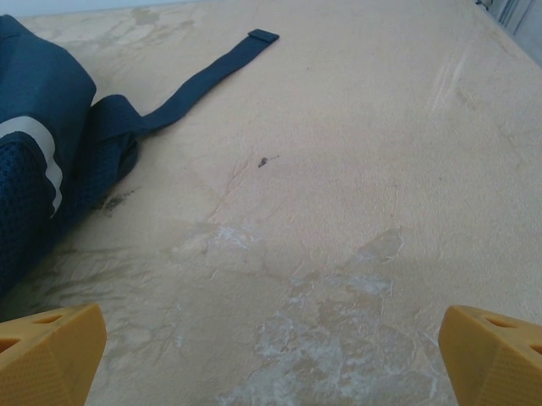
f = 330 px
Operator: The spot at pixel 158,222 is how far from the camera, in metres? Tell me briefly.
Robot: Around 0.186 meters.
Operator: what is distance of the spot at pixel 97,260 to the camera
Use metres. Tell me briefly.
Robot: Close to 0.173 meters.
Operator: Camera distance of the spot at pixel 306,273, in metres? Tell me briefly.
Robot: 0.163 meters from the camera.
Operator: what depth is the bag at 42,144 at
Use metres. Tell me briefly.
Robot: Around 0.140 meters.
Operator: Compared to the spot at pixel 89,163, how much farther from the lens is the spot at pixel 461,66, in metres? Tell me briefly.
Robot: About 0.077 meters further away.
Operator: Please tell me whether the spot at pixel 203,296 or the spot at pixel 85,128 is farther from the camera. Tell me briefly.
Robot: The spot at pixel 85,128 is the more distant one.
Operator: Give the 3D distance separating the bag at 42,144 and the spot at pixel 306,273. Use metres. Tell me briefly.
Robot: It's about 0.132 meters.
